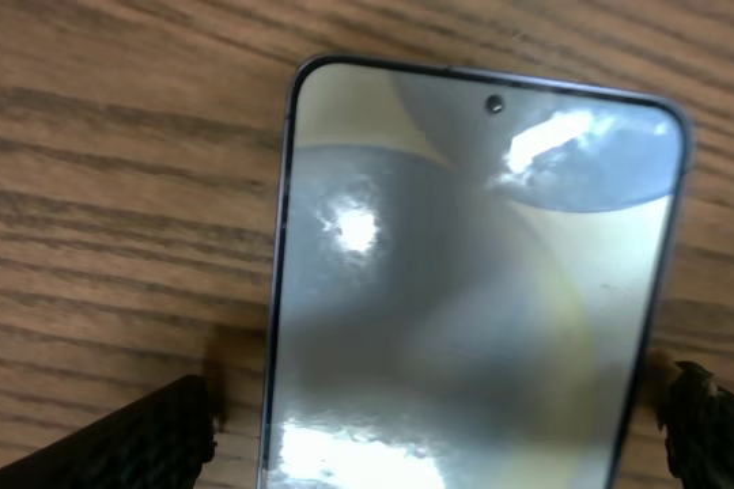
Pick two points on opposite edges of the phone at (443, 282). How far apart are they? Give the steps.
Real span ~ 7.5 cm
Endpoints: (276, 269), (655, 300)
Span in pixels = sqrt((655 - 276)**2 + (300 - 269)**2) = 380 px
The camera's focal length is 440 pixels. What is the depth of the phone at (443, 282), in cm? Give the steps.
Distance = focal length * real span / span in pixels = 440 * 7.5 / 380 = 8.7 cm
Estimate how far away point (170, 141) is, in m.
0.088
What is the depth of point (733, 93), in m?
0.087
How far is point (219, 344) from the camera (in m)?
0.095
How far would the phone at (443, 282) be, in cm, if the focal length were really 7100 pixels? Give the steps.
Distance = focal length * real span / span in pixels = 7100 * 7.5 / 380 = 140.1 cm
